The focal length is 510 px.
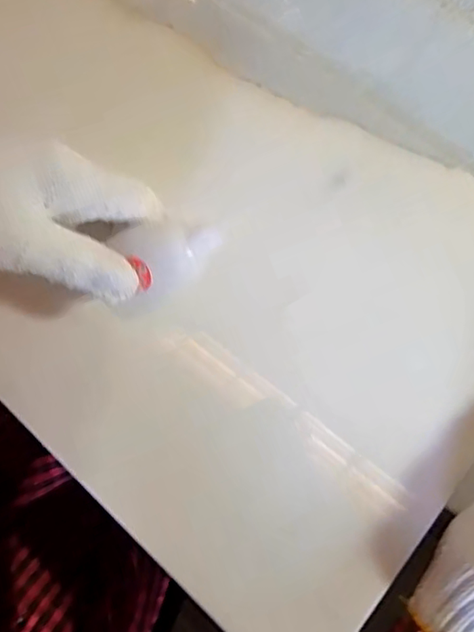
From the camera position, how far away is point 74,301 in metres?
0.325

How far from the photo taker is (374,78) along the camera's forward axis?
0.355 metres

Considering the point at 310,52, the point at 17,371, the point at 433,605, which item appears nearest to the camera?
the point at 433,605

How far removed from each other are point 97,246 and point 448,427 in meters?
0.224

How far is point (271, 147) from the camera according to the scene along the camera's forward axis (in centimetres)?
34.0

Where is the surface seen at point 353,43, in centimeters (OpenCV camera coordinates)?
(8.9, -20.8, 36.0)

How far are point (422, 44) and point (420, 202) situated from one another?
139mm

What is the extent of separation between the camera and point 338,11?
1.203ft

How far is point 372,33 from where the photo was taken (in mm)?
362

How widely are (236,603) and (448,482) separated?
135 mm

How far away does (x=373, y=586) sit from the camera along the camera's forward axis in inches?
11.35

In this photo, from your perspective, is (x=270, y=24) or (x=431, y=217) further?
(x=270, y=24)

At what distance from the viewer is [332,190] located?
32.9cm

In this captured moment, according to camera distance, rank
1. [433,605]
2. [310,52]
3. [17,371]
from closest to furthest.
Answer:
[433,605] < [17,371] < [310,52]

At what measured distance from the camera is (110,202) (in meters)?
0.252

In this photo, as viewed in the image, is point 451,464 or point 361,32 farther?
point 361,32

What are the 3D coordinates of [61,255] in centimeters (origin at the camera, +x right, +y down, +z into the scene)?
(-8.2, -2.9, 24.0)

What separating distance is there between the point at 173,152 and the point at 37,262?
135 millimetres

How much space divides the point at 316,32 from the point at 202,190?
0.161 metres

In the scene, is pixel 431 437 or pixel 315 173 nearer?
pixel 431 437

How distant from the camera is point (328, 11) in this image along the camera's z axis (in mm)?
366

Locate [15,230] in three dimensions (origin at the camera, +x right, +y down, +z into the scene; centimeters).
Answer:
(-10.1, -4.0, 23.4)

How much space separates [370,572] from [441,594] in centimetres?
3.6
